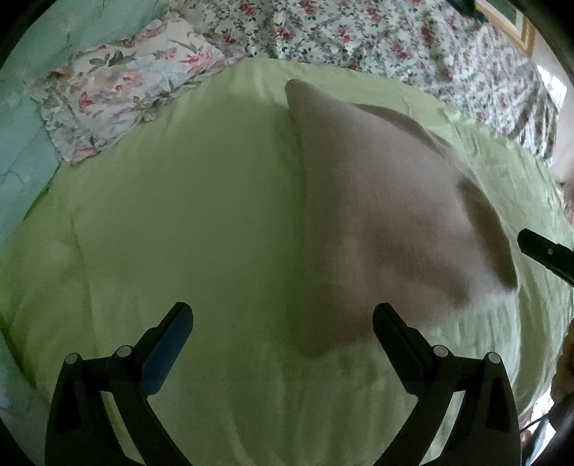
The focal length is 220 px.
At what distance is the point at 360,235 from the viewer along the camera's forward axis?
0.501 ft

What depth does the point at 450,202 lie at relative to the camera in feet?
0.584

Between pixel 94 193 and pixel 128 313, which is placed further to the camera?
pixel 94 193

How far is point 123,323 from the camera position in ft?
0.512

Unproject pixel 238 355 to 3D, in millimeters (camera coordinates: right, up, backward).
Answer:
(-35, -89, -154)

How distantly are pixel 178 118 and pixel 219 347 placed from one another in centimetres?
37.3

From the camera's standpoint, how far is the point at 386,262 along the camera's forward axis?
149 mm

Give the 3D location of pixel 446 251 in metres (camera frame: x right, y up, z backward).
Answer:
(0.142, -0.009, -0.156)

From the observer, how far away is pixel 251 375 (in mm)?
147

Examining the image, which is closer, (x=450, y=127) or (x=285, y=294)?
(x=285, y=294)

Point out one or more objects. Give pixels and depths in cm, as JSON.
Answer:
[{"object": "pale beige fuzzy garment", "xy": [377, 214], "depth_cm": 15.9}, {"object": "floral pillow", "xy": [125, 100], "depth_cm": 27.4}, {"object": "green sheet", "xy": [179, 214], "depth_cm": 22.2}]

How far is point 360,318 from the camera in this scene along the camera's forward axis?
0.433 ft

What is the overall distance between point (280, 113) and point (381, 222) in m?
0.270

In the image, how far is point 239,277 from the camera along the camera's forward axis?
189mm

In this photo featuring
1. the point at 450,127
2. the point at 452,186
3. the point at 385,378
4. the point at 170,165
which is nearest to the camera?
the point at 385,378

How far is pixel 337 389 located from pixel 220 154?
294 mm

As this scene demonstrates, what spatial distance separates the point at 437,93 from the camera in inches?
17.13

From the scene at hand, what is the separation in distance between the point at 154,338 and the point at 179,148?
0.293 m
